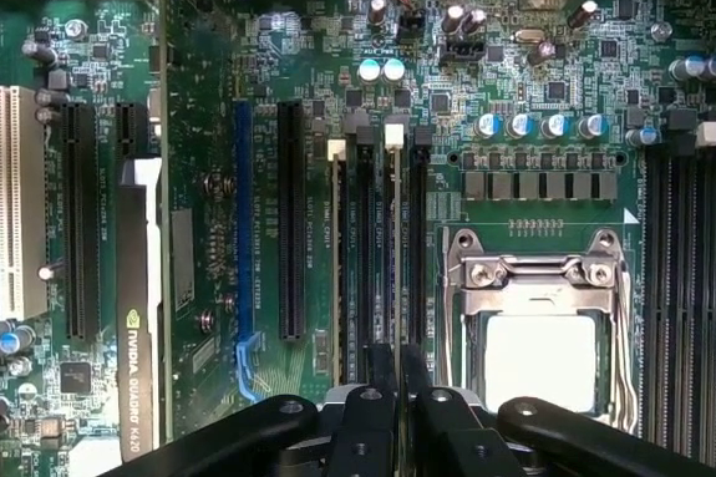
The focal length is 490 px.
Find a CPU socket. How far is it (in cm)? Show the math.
Position in the image: (539, 329)
Edges: (443, 330), (631, 330)
Apparent size = 631 - 443 = 188 px
True size ~ 7.4 cm
Depth = focal length * true size / apparent size = 490 * 7.4 / 188 = 19.3 cm
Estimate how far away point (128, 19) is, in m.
0.19
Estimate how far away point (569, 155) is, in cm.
19.1
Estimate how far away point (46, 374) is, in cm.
19.3
